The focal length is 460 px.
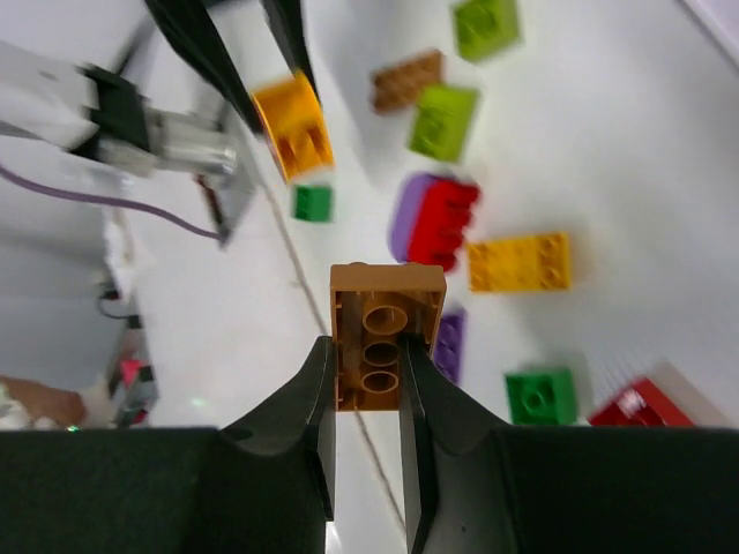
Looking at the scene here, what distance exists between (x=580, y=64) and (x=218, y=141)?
1.340 feet

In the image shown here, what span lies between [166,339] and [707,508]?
83.0 cm

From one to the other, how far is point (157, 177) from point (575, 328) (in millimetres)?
715

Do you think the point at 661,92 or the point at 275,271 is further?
the point at 275,271

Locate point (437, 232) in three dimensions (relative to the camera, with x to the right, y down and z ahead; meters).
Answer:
(0.037, -0.031, 0.286)

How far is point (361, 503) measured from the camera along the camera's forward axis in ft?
1.30

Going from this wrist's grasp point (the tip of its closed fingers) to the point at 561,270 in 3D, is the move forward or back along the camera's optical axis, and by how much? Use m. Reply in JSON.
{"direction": "forward", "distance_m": 0.089}

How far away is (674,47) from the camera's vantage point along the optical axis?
209 mm

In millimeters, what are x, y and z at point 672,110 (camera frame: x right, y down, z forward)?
(138, -81, 211)

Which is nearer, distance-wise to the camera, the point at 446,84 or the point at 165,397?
the point at 446,84

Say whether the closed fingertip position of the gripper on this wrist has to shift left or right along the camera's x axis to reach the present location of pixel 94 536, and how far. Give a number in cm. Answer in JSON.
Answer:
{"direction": "left", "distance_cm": 1.6}

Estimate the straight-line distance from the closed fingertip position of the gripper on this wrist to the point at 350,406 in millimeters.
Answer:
23

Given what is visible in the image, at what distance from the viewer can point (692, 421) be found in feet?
0.67

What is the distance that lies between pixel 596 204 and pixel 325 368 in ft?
0.63

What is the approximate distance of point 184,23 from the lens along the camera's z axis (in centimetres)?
22.1

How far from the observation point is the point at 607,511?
30 mm

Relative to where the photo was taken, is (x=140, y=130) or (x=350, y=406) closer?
(x=350, y=406)

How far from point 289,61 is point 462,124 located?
112 mm

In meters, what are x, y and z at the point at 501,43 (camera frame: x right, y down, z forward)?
(0.072, -0.140, 0.264)

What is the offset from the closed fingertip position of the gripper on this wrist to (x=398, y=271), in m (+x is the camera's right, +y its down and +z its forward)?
(0.009, -0.025, -0.022)

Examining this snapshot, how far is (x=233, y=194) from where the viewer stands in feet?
1.73

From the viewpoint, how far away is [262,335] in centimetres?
51.0

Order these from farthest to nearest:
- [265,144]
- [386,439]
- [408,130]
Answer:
[265,144]
[386,439]
[408,130]

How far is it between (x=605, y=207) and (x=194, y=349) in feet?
1.96

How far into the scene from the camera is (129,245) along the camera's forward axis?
0.90 metres

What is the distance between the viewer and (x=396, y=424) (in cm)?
36.3

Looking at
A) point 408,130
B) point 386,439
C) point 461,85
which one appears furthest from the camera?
point 386,439
